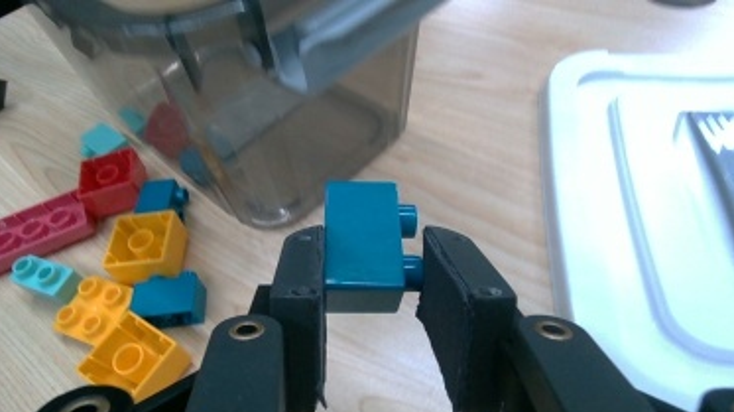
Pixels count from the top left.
The vertical direction in the picture that takes the small teal brick at (40, 274) to the container at (258, 85) is up.
In the frame, the container at (258, 85) relative to the small teal brick at (40, 274) is on the right.
